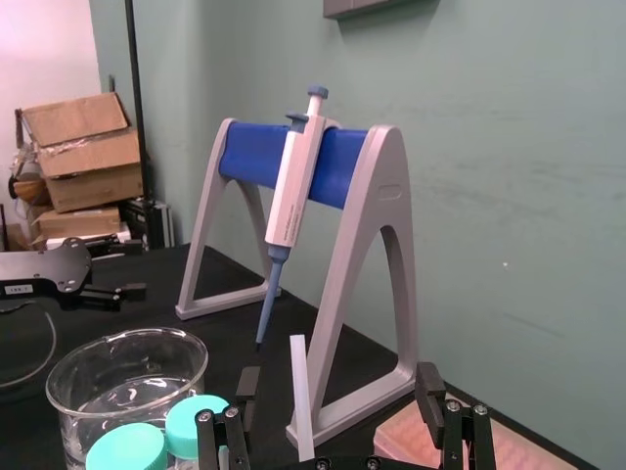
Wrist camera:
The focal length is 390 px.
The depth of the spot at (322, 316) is 32.2 centimetres.
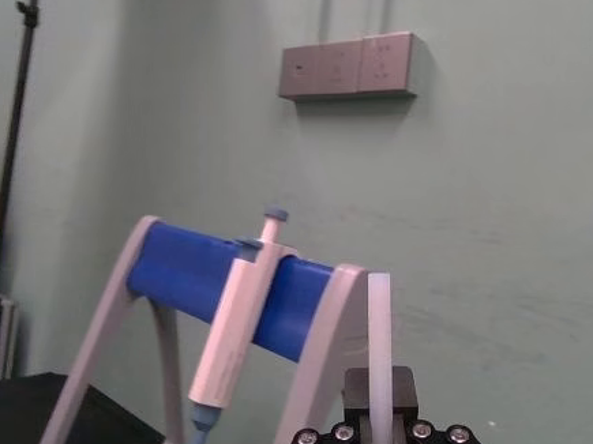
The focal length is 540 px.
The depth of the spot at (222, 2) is 111.1 centimetres.
